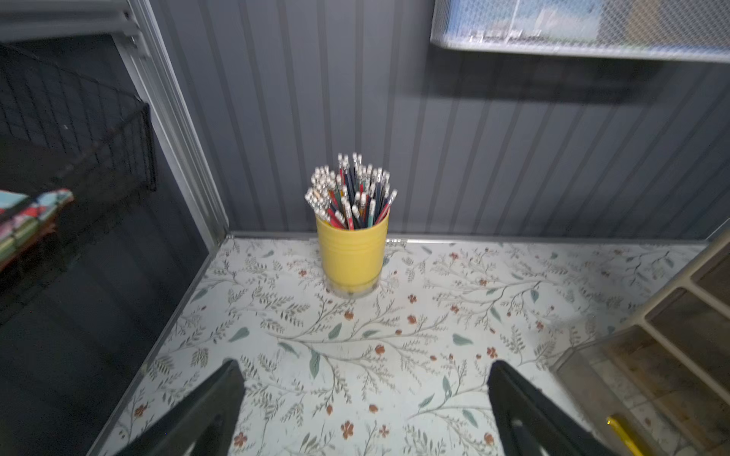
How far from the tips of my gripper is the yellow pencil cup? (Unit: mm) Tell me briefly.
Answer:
Looks like 276 mm.
